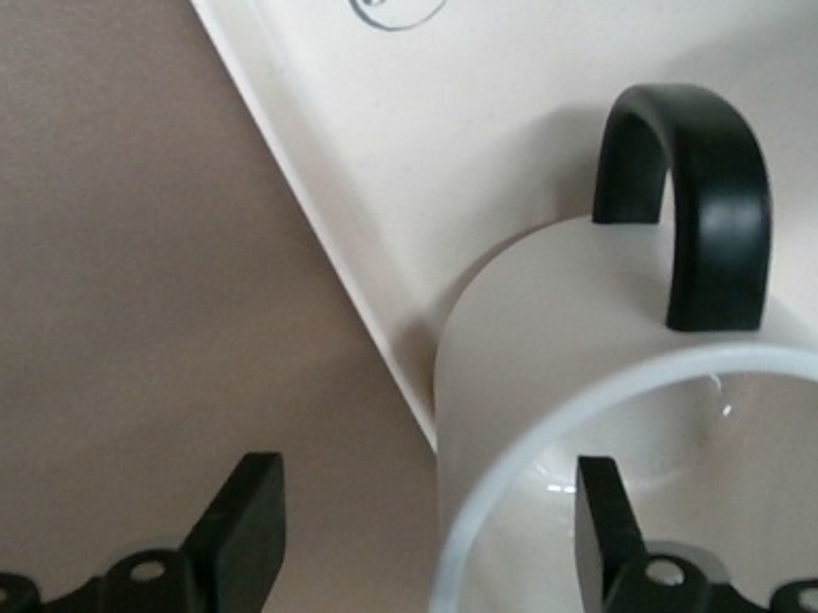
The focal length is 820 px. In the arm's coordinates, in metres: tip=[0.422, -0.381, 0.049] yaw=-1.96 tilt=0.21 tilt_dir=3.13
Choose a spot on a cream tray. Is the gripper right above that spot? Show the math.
Cream tray: at (493, 102)
Going straight down, the gripper lands at: (426, 523)
Error right in the image ≈ 0.020 m
Error up in the image ≈ 0.076 m
Image right, in the arm's axes = (cos(yaw), sin(yaw)) = (cos(-1.96), sin(-1.96)) = (-0.379, -0.925)
Image up, in the arm's axes = (-sin(yaw), cos(yaw)) = (0.925, -0.379)
Move = error right × image right + error up × image up = 0.020 × (-0.379, -0.925) + 0.076 × (0.925, -0.379) = (0.063, -0.047) m
Goal = tip + move = (0.422, -0.381) + (0.063, -0.047) = (0.485, -0.428) m
Length of the move = √(0.063² + (-0.047)²) = 0.079 m
Lined up (within 0.02 m)? 0.079 ≥ 0.02, so no
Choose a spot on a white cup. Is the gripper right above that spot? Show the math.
White cup: at (704, 525)
Going straight down, the gripper lands at: (426, 523)
Error right in the image ≈ 0.072 m
Error up in the image ≈ -0.034 m
Image right, in the arm's axes = (cos(yaw), sin(yaw)) = (cos(-1.96), sin(-1.96)) = (-0.379, -0.925)
Image up, in the arm's axes = (-sin(yaw), cos(yaw)) = (0.925, -0.379)
Move = error right × image right + error up × image up = 0.072 × (-0.379, -0.925) + (-0.034) × (0.925, -0.379) = (-0.059, -0.054) m
Goal = tip + move = (0.422, -0.381) + (-0.059, -0.054) = (0.363, -0.435) m
Length of the move = √((-0.059)² + (-0.054)²) = 0.080 m
Lined up (within 0.02 m)? 0.080 ≥ 0.02, so no
